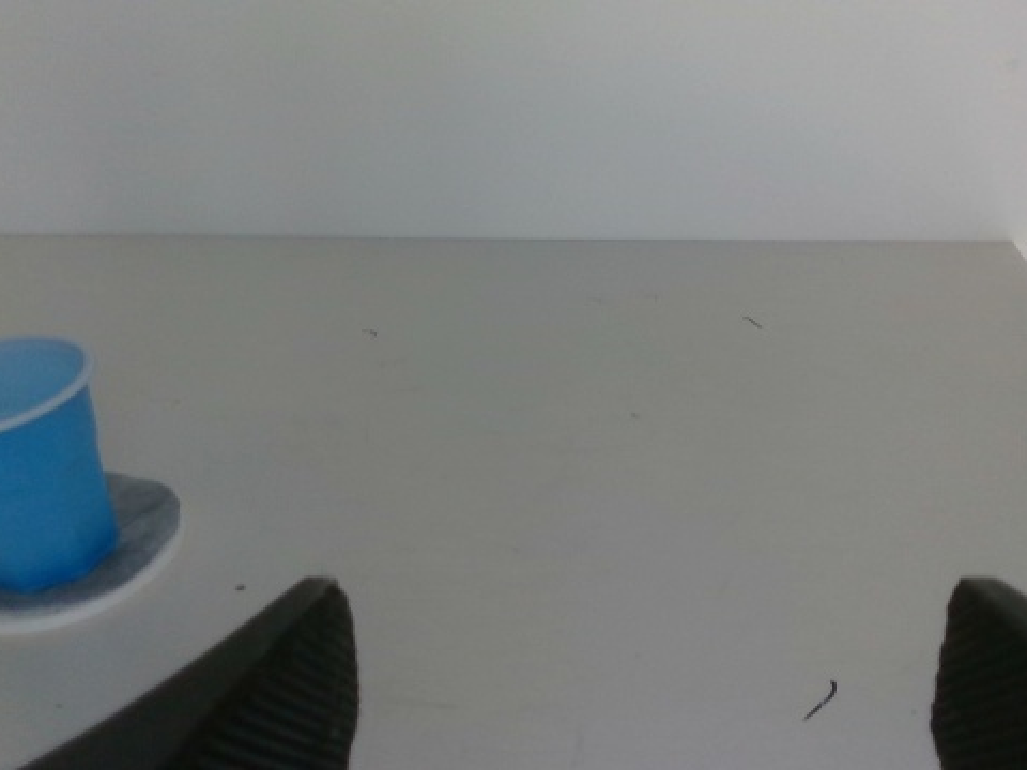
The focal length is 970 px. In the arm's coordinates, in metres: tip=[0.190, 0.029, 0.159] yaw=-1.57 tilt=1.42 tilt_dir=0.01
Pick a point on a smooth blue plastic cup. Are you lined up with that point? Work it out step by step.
Smooth blue plastic cup: pixel (9, 467)
Spot straight below the gripper: below the picture
Offset right in the picture ≈ -0.208 m
Offset up in the picture ≈ 0.181 m
Picture right, in the arm's axes = (cos(yaw), sin(yaw)) = (cos(-1.57), sin(-1.57)) = (0.001, -1.000)
Picture up, in the arm's axes = (-sin(yaw), cos(yaw)) = (1.000, 0.001)
Move = offset right * picture right + offset up * picture up = -0.208 * (0.001, -1.000) + 0.181 * (1.000, 0.001) = (0.181, 0.208) m
Target = tip + move = (0.190, 0.029) + (0.181, 0.208) = (0.371, 0.237) m
Length of the move = sqrt(0.181^2 + 0.208^2) = 0.276 m
Lined up (within 0.02 m)? 0.276 >= 0.02, so no
